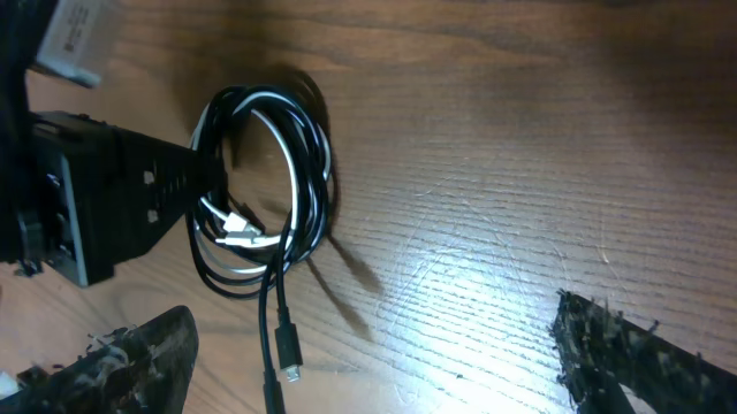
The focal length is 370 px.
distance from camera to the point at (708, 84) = 0.134 m
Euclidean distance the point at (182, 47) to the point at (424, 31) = 0.186 m
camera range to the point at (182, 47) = 0.269 m
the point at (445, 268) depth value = 0.195 m
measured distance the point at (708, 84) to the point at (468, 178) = 0.093 m
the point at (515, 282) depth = 0.178 m
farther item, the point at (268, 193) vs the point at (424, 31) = The point at (268, 193)
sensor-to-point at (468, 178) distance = 0.182 m
